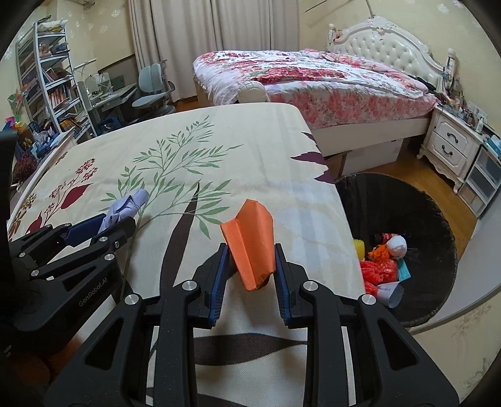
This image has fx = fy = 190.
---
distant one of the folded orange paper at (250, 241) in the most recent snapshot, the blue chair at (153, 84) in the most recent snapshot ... The blue chair.
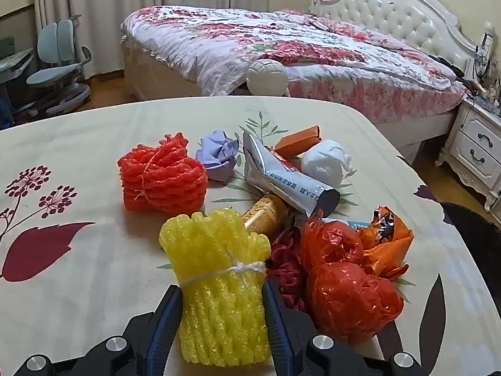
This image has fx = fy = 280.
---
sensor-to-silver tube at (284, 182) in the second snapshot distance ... 17.3 cm.
